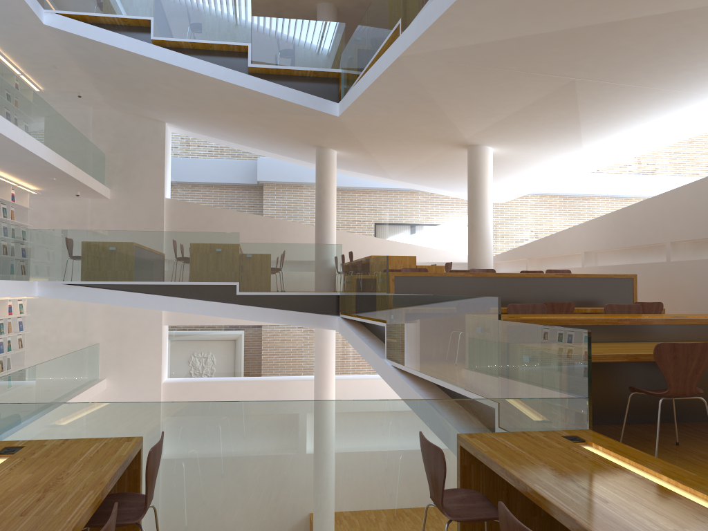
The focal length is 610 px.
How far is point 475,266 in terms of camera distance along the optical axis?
34.1ft

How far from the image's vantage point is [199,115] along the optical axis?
39.9ft

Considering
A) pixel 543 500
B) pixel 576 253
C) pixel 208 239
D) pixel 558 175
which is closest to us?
pixel 543 500

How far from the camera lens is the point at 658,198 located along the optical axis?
8.50 metres

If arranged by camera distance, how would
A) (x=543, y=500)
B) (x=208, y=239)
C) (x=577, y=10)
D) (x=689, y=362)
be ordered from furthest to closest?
(x=208, y=239)
(x=577, y=10)
(x=689, y=362)
(x=543, y=500)

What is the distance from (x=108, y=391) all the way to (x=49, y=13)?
7.68 meters

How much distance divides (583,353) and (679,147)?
609 centimetres

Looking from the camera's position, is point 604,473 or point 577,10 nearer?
point 604,473

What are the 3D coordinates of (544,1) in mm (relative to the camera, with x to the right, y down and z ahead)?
(1589, -2206, 5115)

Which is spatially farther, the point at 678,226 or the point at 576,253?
the point at 576,253

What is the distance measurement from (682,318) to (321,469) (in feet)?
10.2

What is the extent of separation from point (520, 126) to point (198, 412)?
7246 mm

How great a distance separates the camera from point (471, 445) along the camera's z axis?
9.92ft

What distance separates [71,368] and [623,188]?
998cm

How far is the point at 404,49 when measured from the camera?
649 centimetres

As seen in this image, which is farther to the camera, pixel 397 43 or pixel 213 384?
pixel 213 384

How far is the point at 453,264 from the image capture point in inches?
588

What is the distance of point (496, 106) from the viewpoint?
324 inches

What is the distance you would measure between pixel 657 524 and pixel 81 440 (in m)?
2.59

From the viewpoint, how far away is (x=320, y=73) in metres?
9.93

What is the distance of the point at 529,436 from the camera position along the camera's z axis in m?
3.19

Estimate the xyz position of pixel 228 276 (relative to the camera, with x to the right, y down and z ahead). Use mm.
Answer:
(-1934, 176, 9450)

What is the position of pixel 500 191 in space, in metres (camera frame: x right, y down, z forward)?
(3.35, -1.70, 13.99)
